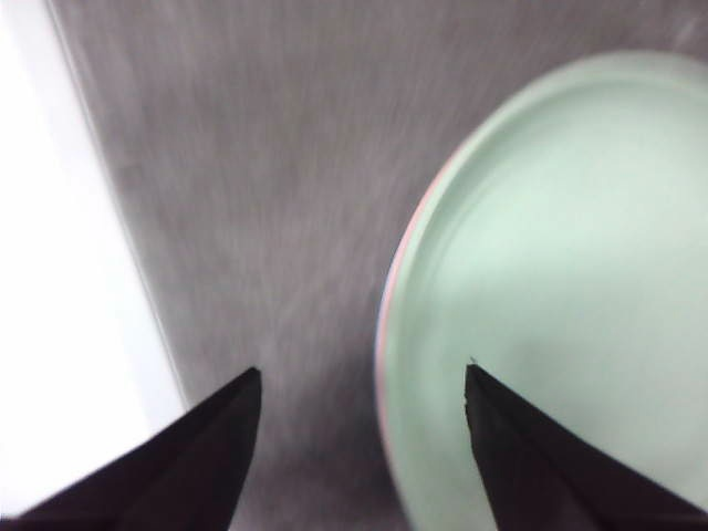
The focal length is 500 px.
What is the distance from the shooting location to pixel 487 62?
0.211 meters

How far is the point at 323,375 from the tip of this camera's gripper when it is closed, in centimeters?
7.2

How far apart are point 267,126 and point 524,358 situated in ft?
0.455

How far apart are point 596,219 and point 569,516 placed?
163mm

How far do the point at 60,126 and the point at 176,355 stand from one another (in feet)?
0.305

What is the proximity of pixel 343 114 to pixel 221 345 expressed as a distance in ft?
0.334

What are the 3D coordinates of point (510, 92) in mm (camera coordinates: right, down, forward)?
(62, -73, 211)

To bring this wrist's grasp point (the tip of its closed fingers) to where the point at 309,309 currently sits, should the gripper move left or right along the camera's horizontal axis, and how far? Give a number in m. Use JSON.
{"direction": "left", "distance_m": 0.022}

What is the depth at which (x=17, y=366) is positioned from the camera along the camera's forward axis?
0.174m

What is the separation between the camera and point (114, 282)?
182 millimetres

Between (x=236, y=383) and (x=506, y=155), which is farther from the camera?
(x=506, y=155)

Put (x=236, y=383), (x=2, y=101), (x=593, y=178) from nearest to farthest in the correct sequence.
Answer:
(x=236, y=383) < (x=2, y=101) < (x=593, y=178)

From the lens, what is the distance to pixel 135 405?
18.1cm

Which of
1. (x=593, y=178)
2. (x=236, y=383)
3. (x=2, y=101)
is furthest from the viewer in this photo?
(x=593, y=178)

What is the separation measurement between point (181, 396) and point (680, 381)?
0.205 metres

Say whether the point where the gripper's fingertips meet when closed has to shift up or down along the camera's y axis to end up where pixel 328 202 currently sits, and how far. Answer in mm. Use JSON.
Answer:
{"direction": "up", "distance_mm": 54}

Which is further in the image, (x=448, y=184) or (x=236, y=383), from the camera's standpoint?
(x=448, y=184)

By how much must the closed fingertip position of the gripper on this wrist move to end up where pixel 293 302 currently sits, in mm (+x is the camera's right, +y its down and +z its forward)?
(-28, -15, 69)

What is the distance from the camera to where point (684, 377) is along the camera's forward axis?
0.215m

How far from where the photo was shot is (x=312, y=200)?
19.6 cm

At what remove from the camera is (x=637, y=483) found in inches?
2.85

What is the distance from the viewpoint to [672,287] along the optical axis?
0.708 ft

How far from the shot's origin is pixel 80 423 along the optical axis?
0.177m

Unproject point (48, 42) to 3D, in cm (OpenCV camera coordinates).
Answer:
(-11.5, -8.1, 18.2)

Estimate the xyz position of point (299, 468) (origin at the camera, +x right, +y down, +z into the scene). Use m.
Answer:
(-0.024, 0.077, 0.188)

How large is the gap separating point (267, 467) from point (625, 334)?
0.510ft

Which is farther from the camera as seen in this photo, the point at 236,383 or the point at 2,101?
the point at 2,101
